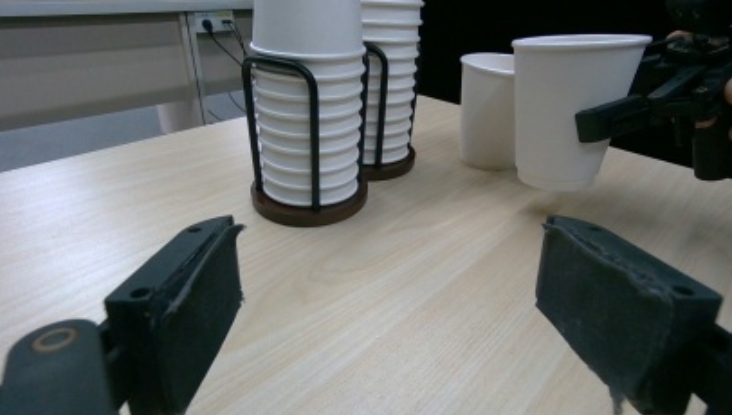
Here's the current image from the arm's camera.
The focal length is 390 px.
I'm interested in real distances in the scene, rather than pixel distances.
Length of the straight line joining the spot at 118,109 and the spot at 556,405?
about 150.6 cm

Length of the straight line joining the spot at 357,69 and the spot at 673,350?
about 25.1 cm

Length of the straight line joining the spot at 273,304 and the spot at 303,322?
about 2.5 cm

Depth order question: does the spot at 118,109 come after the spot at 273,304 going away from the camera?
yes

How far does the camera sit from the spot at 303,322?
about 22.8 cm

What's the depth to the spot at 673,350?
about 6.5 cm

